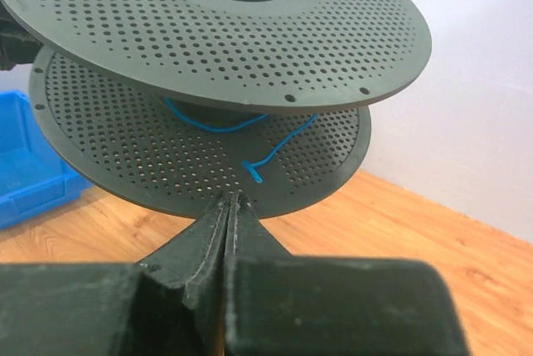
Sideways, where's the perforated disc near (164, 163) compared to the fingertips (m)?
left by 0.029 m
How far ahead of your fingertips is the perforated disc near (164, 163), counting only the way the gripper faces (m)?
~0.019 m
